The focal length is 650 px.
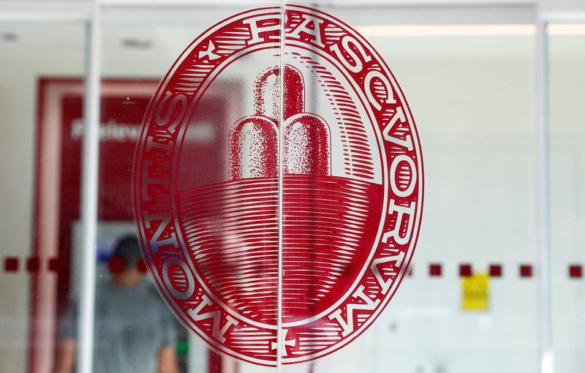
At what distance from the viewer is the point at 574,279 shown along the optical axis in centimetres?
286

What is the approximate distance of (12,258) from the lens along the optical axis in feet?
9.61

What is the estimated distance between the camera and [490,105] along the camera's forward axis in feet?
9.38

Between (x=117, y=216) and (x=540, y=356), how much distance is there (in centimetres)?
195

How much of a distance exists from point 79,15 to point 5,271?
1202mm

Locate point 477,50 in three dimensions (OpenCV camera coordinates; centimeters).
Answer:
(81, -60, 287)

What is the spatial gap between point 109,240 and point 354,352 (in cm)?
117

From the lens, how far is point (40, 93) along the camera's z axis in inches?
118

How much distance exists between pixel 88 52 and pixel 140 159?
564mm

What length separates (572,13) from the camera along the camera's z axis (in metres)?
2.89

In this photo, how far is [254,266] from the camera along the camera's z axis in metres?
2.80

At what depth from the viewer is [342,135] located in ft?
9.24

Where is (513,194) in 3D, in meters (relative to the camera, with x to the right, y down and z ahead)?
(0.96, 0.04, 2.84)

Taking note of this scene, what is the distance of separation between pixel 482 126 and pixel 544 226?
51cm

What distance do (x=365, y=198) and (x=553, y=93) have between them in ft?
3.15

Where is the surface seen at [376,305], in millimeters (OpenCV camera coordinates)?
(362, 509, 2793)

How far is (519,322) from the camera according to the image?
2.85 m

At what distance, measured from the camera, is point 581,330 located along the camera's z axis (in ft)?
9.37
